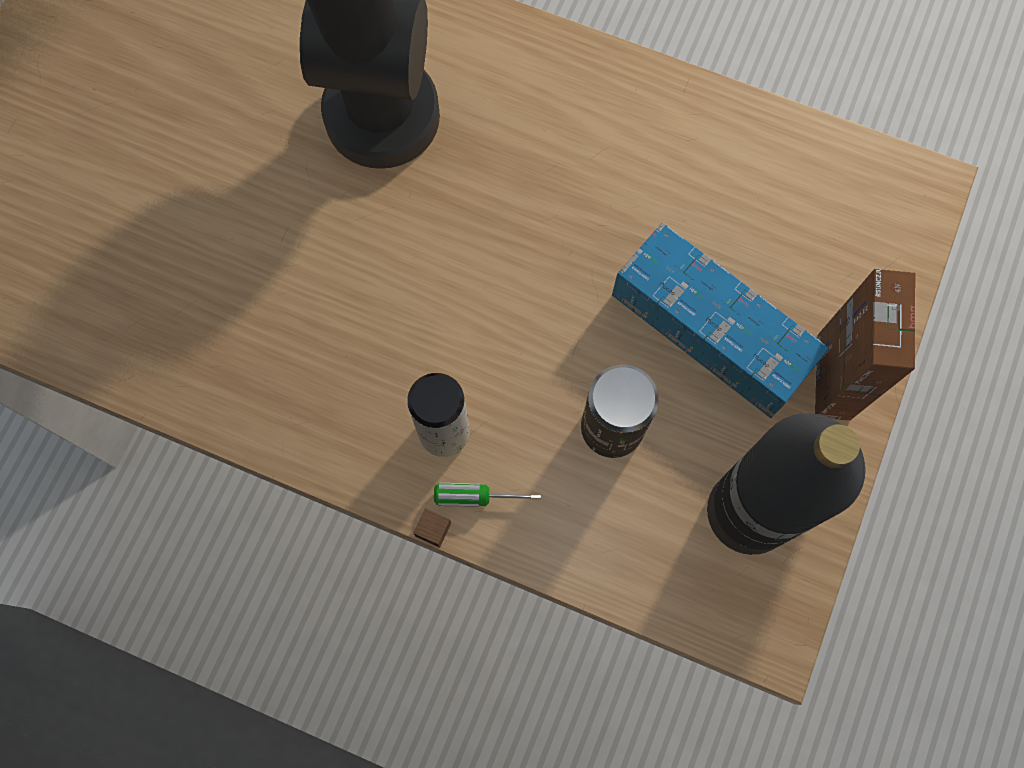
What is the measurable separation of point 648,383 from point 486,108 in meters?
0.412

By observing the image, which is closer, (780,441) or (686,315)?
(780,441)

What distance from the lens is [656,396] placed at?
100.5 cm

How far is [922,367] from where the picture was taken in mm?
2100

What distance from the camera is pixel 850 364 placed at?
1012 millimetres

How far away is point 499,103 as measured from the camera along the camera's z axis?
1.225 m

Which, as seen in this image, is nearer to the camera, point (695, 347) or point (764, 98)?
point (695, 347)

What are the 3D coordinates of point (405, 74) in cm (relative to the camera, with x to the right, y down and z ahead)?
(-10.3, -30.0, 104.1)

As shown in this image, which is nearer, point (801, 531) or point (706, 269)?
point (801, 531)

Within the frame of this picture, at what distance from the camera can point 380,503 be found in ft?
3.604

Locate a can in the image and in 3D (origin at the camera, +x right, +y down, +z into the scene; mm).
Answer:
[618, 410], at (99, 25, 1000)

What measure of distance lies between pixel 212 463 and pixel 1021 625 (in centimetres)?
153.3

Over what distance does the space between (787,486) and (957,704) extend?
1.321 meters

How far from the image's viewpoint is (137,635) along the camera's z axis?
195.8cm

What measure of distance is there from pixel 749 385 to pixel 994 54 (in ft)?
5.252

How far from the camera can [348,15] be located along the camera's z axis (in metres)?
0.946

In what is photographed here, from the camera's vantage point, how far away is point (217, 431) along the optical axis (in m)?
1.119

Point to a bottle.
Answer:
(787, 484)

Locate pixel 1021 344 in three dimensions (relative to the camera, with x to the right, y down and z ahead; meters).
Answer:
(1.003, -0.078, 2.113)
